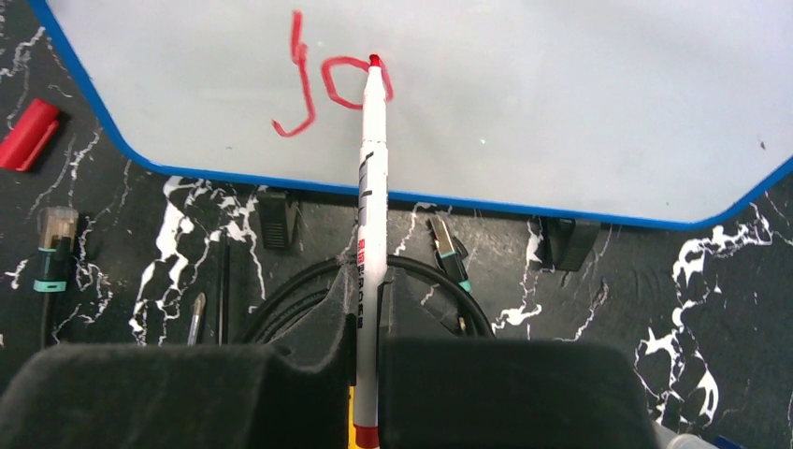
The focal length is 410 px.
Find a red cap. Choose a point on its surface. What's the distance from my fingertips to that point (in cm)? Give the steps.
Where the fingertips would meet: at (375, 276), depth ≈ 14.9 cm
Red cap: at (28, 134), depth ≈ 21.2 cm
Forward = object depth − fingertip depth = 21.2 − 14.9 = 6.3 cm
Right of the fingertips ≈ -18.7 cm
Down from the fingertips ≈ -6.8 cm
Distance = √(forward² + right² + down²) = √(6.3² + (-18.7)² + (-6.8)²) = 20.9 cm
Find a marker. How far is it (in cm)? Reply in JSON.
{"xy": [371, 187], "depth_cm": 13.5}
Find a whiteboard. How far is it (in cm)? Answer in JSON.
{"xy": [560, 94], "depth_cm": 14.9}
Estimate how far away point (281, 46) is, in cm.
14.0
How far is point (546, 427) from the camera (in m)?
0.03
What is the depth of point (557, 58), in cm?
13.8
